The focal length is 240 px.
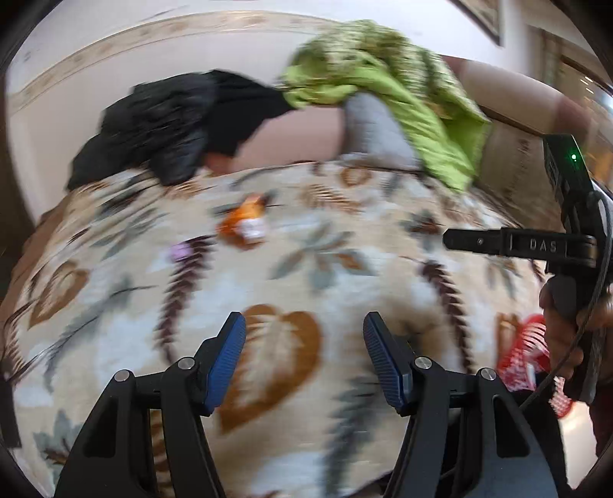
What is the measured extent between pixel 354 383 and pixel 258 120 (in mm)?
696

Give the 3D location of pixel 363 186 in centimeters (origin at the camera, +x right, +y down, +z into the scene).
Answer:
(15.0, -17.7, 57.6)

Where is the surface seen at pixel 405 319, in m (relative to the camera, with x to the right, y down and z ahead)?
(0.126, 0.082, 0.273)

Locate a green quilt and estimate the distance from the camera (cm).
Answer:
(402, 88), 61.7 cm

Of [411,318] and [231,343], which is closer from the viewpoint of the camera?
[231,343]

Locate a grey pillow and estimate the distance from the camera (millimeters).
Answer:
(372, 126), 640 millimeters

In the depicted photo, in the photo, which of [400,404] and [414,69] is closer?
[400,404]

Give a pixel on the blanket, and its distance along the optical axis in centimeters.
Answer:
[307,276], 32.6 centimeters

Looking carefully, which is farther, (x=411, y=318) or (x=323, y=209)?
(x=323, y=209)

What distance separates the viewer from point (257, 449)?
15.2cm

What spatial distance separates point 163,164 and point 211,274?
396 millimetres

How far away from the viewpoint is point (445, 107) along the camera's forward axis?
64.1cm

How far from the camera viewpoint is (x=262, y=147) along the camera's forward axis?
64.7 cm

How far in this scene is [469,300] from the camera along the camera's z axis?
29.8cm

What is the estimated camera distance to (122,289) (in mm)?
251

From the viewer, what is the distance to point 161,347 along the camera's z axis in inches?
8.47

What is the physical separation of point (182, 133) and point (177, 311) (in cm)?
48.7

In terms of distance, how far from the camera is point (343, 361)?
9.02 inches

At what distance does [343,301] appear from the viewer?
0.295 meters

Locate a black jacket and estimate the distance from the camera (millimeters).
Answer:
[172,119], 481 millimeters

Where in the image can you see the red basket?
[525, 356]

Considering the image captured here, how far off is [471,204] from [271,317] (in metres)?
0.646

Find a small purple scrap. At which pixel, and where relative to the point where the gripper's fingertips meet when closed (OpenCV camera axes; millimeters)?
(180, 253), offset (-194, -38, 200)
